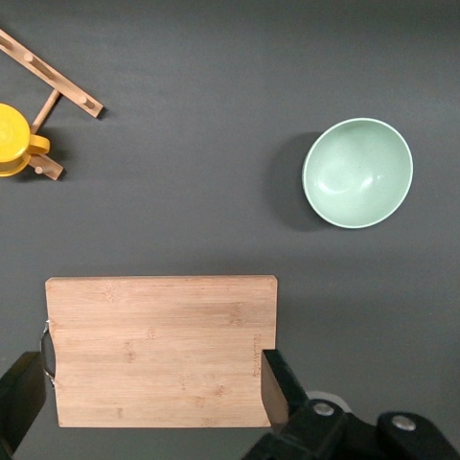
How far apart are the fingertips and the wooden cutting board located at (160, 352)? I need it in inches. Something like 15.7 in.
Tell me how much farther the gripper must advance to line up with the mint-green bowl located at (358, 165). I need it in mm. Roughly 340 mm ahead of the tips.
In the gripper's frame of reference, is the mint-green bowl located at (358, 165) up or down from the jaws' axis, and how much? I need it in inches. The up/down move of the end effector in its own frame that lines it up with the mint-green bowl located at (358, 165) is 4.9 in up.
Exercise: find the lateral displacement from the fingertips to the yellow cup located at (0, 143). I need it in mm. About 184 mm left.
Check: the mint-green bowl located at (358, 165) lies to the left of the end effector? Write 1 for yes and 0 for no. 0
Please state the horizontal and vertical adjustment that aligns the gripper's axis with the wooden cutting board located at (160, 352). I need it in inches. It's 0.6 in left and 5.7 in down in the gripper's frame.
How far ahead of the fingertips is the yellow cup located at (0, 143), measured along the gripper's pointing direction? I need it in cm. I'd say 25.3 cm.
